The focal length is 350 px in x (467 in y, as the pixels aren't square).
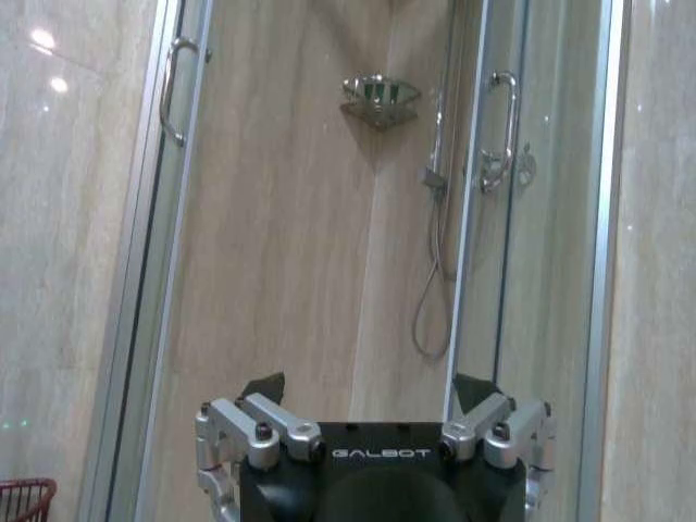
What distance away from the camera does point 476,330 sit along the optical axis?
3.383ft

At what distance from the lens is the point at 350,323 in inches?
56.91

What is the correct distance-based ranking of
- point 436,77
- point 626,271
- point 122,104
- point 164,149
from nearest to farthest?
point 164,149
point 626,271
point 122,104
point 436,77

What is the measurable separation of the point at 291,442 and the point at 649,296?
872 mm

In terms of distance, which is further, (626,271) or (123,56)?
(123,56)

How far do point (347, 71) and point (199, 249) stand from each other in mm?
788

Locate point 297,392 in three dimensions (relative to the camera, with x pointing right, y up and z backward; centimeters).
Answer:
(-20.1, -35.2, -131.2)

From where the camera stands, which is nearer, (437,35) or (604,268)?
(604,268)

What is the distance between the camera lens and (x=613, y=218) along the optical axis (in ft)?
2.56

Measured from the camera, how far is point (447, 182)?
1.18 metres

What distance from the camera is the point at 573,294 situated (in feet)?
2.75

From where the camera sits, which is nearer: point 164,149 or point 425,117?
point 164,149

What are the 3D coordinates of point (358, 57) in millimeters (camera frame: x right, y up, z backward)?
(28, 646, -1466)

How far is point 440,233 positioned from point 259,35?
0.80 m

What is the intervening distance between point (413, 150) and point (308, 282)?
0.55m

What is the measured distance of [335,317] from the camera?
1.41 meters

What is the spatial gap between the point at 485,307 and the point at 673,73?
560 millimetres

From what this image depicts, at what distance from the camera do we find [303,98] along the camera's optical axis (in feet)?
4.34

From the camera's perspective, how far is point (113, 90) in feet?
3.18

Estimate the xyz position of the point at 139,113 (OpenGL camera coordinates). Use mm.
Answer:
(-603, 323, -1004)

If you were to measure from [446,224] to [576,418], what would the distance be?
55.5 cm

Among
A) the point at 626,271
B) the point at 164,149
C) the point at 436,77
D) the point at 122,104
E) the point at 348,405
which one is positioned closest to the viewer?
the point at 164,149

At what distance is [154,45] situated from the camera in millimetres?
1007
